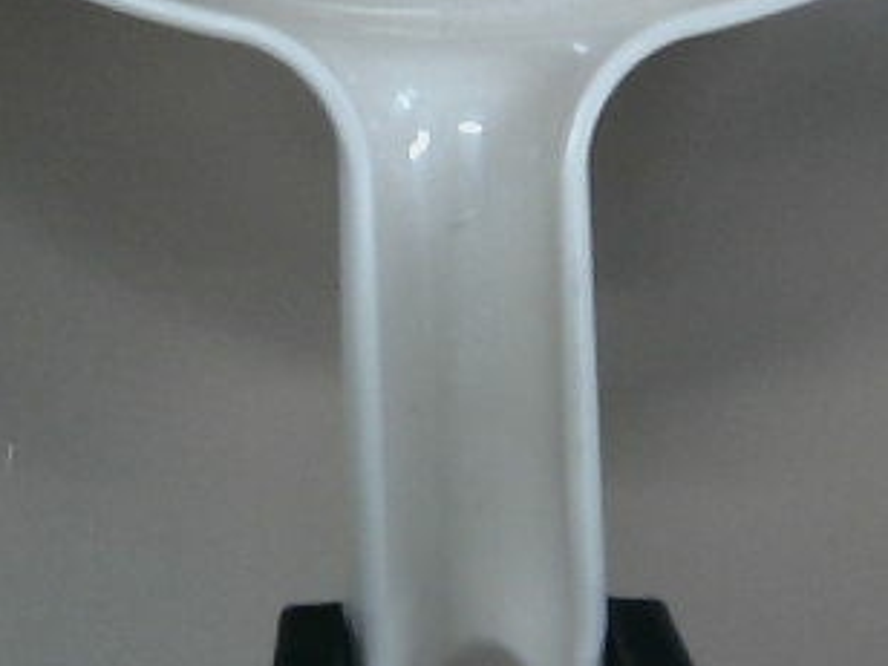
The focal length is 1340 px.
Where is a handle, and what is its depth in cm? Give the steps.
Pixel: (465, 145)
Edge pixels: (355, 473), (597, 466)
Size in the image = √((597 - 355)² + (473 - 466)²) = 242 px
Actual size ≈ 2.7 cm
Depth = focal length × actual size / size in the image = 1340 × 2.7 / 242 = 15.0 cm
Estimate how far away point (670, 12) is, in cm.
17.3
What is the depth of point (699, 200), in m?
0.229
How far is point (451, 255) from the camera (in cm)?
15.8
